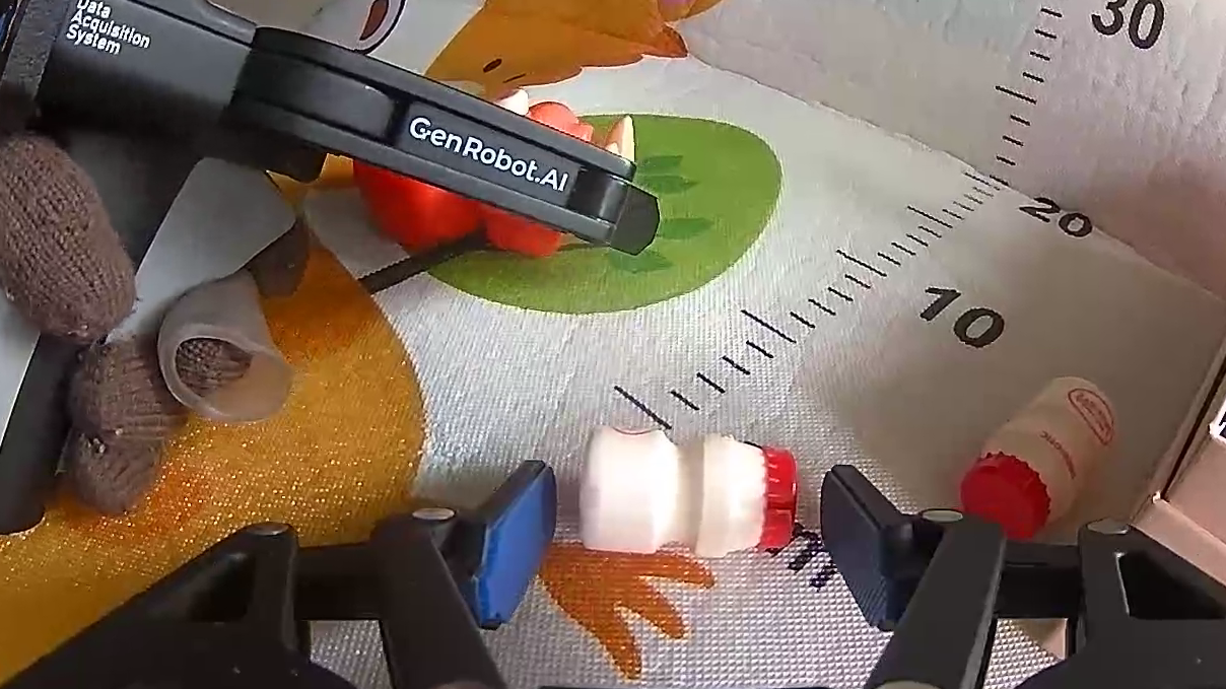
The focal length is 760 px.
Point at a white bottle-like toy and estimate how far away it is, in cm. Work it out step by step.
Position in the image: (717, 495)
Edges: (684, 545), (691, 440)
Apparent span = sqrt((691 - 684)^2 + (545 - 440)^2) = 105 px
Actual span ≈ 2.0 cm
Depth = focal length * actual span / apparent span = 760 * 2.0 / 105 = 14.5 cm
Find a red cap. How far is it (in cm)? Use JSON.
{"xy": [1005, 491], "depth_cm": 15.6}
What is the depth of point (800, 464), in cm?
18.2
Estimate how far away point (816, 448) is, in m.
0.187
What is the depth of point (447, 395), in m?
0.194
